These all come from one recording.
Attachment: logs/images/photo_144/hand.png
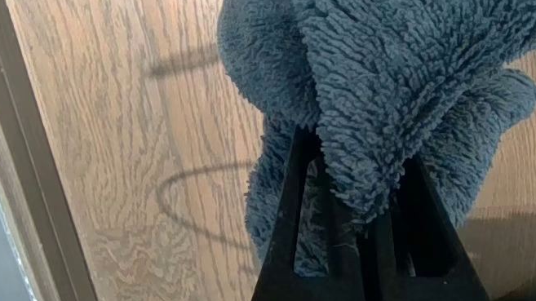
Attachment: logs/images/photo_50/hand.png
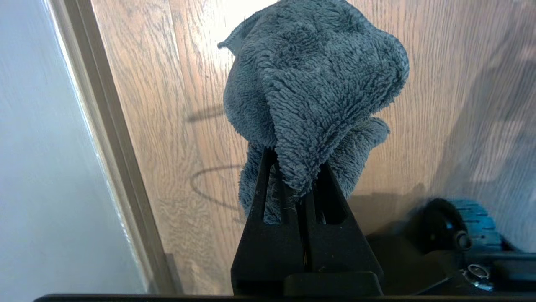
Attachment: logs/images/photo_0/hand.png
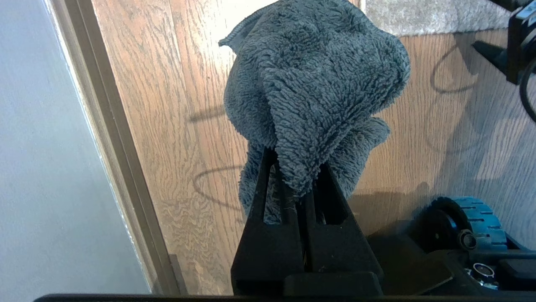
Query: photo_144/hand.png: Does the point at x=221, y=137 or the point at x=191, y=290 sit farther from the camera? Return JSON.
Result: {"result": "point at x=191, y=290"}
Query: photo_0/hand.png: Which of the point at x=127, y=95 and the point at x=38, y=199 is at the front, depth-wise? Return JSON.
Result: {"result": "point at x=38, y=199"}
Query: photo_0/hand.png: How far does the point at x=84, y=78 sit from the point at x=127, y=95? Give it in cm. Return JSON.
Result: {"result_cm": 8}
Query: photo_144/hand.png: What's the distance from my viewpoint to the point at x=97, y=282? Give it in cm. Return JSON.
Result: {"result_cm": 60}
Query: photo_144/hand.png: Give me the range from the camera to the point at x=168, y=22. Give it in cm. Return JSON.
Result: {"result_cm": 47}
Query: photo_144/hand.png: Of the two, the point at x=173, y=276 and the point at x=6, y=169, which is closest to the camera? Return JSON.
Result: {"result": "point at x=6, y=169"}
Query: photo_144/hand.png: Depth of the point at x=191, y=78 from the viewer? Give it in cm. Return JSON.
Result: {"result_cm": 49}
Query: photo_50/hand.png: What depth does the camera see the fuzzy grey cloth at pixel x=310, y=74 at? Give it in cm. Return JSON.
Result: {"result_cm": 10}
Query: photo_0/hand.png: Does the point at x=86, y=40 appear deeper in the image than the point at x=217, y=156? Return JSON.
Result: {"result": false}
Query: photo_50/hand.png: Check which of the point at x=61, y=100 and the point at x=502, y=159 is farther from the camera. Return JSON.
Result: {"result": "point at x=502, y=159"}
